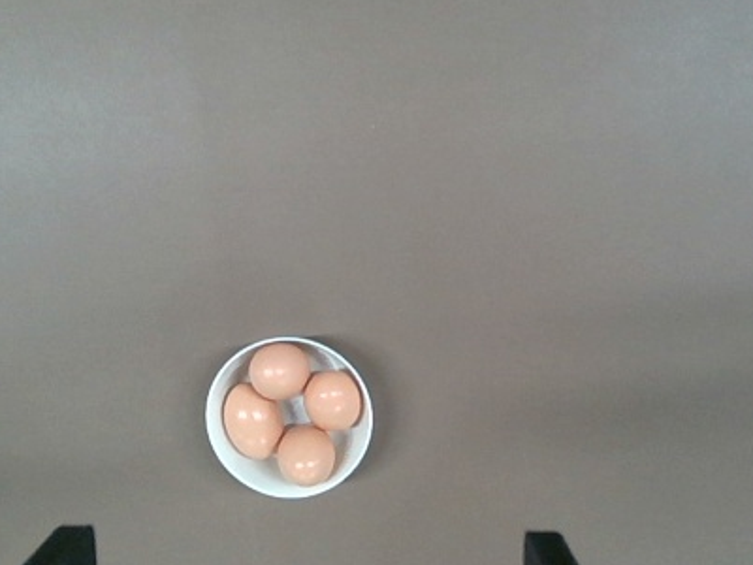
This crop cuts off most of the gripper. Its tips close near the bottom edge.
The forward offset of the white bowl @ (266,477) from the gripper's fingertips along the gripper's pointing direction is 35.8cm.
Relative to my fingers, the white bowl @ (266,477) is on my left.
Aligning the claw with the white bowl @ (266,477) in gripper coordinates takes 5.7cm to the left and 12.6cm down.
